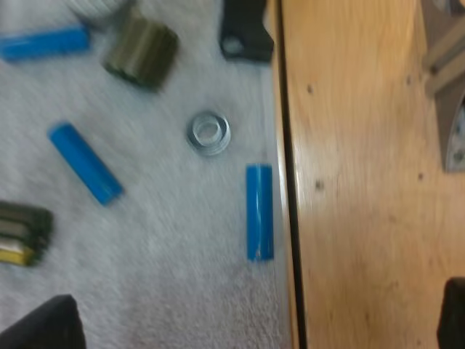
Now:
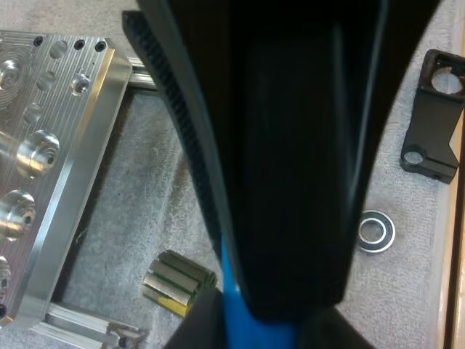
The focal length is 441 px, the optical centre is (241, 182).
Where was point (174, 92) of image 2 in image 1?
moved
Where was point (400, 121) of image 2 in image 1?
[214, 10]
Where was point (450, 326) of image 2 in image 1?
[291, 202]
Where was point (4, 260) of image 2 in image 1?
out of view
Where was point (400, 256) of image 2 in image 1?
[238, 148]
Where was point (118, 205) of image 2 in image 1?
out of view
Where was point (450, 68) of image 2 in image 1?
out of view
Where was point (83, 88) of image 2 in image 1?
out of view
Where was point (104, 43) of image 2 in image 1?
out of view
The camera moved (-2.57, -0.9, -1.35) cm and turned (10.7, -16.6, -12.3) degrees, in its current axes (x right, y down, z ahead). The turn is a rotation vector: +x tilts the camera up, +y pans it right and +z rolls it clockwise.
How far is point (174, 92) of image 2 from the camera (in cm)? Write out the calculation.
Match in image 1: it moved, so can't triangulate
Depth by eye ≈ 7.9 cm
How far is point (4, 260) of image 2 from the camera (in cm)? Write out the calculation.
Match in image 1: out of view, so can't triangulate
Depth by eye ≈ 32.9 cm
